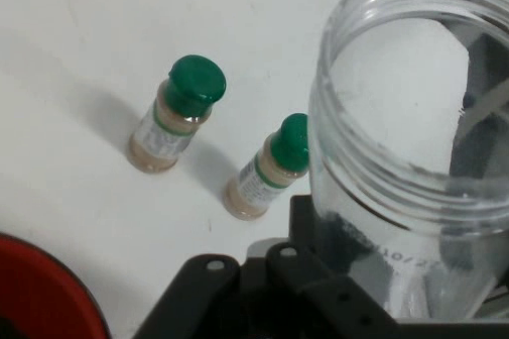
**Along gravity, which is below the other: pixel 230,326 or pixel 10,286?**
Pixel 10,286.

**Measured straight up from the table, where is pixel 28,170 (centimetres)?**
0.0 cm.

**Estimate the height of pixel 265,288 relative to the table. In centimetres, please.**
27.0 cm.

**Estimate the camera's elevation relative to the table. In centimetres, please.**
39.1 cm.

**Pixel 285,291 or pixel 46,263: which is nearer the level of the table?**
Pixel 46,263.

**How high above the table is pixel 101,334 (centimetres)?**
6.0 cm.

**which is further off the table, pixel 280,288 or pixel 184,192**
Pixel 280,288.

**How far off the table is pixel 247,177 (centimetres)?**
4.0 cm.

